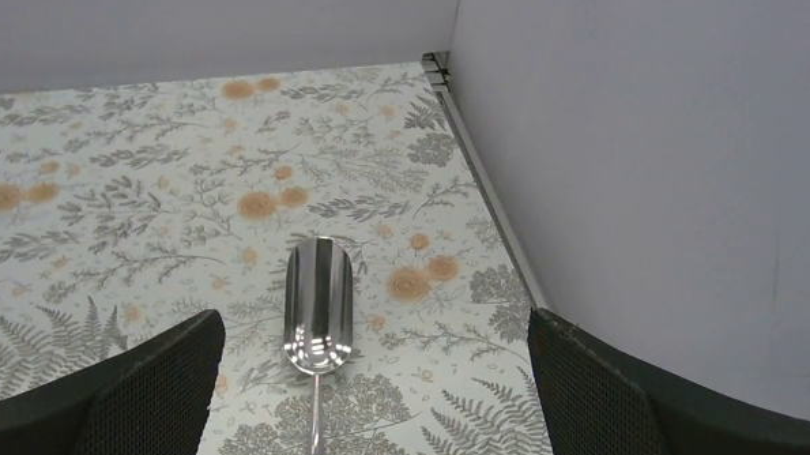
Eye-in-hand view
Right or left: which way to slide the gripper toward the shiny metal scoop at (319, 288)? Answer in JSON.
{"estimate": "left"}
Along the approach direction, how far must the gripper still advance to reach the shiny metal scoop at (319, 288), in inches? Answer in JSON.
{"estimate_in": 6.9}
